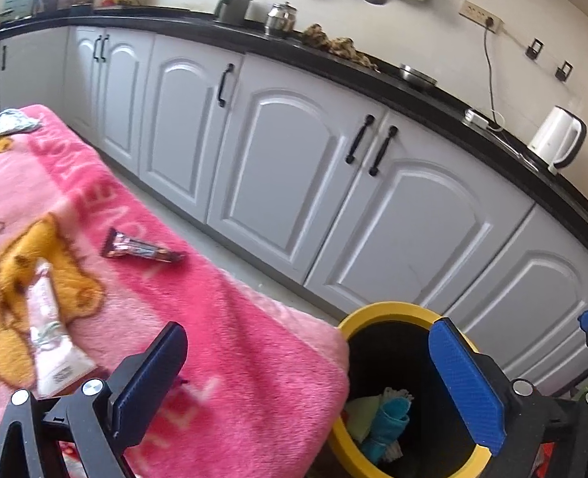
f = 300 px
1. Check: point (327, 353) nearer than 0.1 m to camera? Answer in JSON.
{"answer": false}
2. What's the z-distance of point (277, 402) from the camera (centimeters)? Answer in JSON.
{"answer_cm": 19.9}
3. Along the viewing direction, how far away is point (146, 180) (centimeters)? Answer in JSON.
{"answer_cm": 108.1}
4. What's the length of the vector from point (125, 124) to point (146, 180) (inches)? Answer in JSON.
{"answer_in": 10.1}
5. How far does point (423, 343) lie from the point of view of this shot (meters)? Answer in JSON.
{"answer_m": 0.401}
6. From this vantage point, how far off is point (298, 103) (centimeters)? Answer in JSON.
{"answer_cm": 66.2}
